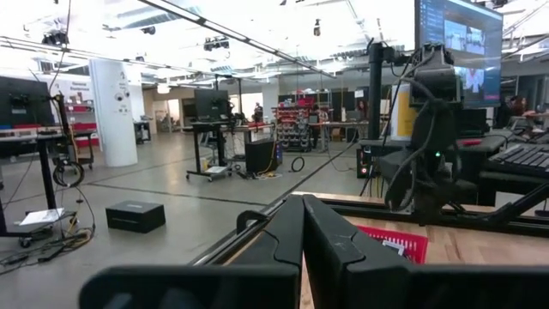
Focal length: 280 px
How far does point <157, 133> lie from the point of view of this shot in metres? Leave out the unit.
6.28
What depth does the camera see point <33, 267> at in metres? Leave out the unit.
2.14
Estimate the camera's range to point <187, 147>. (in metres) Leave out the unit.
6.24
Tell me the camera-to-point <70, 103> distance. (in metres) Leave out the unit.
5.12
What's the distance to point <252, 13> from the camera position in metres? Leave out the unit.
4.73
